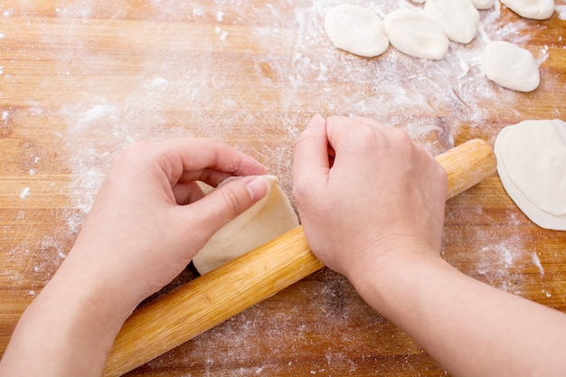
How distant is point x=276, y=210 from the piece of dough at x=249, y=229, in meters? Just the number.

0.019

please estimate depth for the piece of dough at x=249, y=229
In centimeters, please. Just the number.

40.5

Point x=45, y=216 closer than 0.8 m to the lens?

yes

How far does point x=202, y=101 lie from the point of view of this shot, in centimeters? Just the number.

45.1

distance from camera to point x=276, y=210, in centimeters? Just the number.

41.2

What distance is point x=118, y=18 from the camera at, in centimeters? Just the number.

47.4

